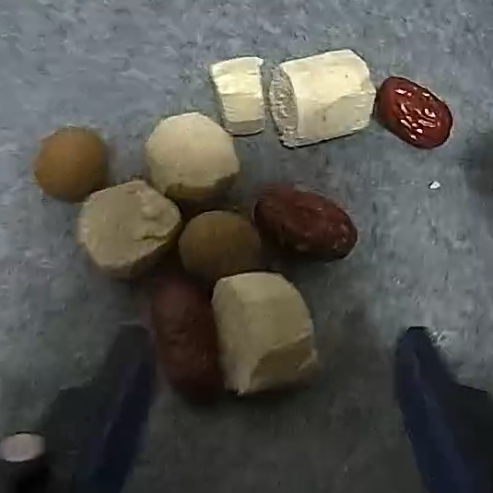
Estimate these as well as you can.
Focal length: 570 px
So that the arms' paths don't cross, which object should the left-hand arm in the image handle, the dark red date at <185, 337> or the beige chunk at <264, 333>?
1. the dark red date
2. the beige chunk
1
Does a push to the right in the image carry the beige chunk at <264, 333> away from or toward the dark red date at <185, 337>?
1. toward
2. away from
2
